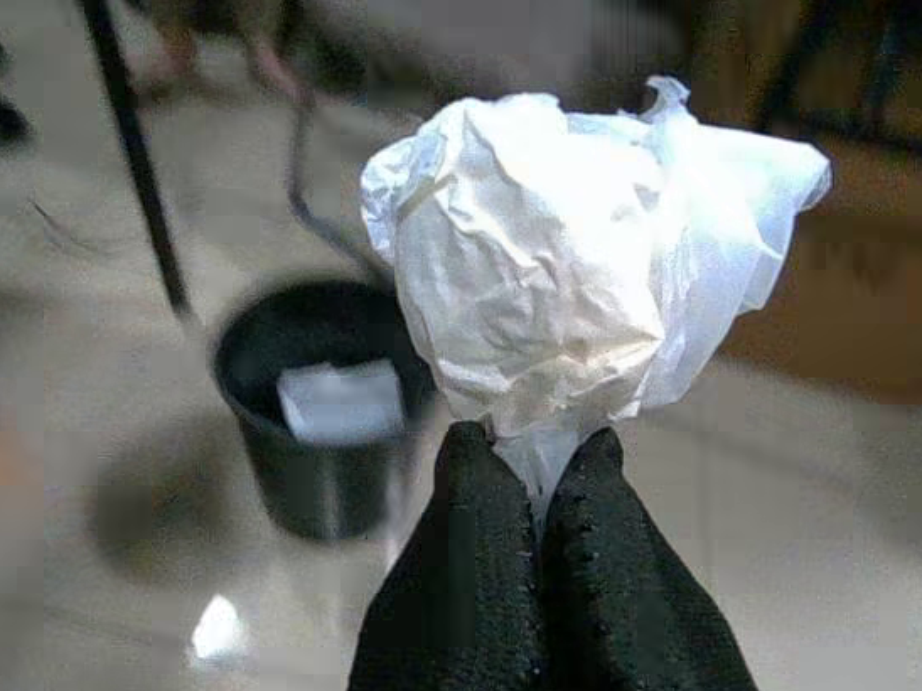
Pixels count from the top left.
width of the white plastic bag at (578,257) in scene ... 5.1 cm
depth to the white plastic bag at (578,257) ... 8.0 cm
